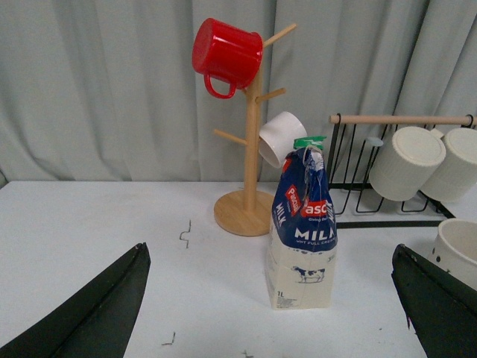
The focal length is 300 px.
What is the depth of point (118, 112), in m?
0.52
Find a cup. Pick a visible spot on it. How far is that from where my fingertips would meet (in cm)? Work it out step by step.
Where the fingertips would meet: at (264, 246), depth: about 10.2 cm
Cup: at (227, 52), depth: about 35.9 cm
Ahead = object depth - fingertip depth = 35.9 - 10.2 = 25.7 cm
Right of the fingertips: about -2.2 cm
Down from the fingertips: about -18.0 cm
Total distance = sqrt(ahead^2 + right^2 + down^2) = sqrt(25.7^2 + (-2.2)^2 + (-18.0)^2) = 31.5 cm
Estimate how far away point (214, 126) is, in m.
0.54
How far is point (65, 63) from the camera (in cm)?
46.8
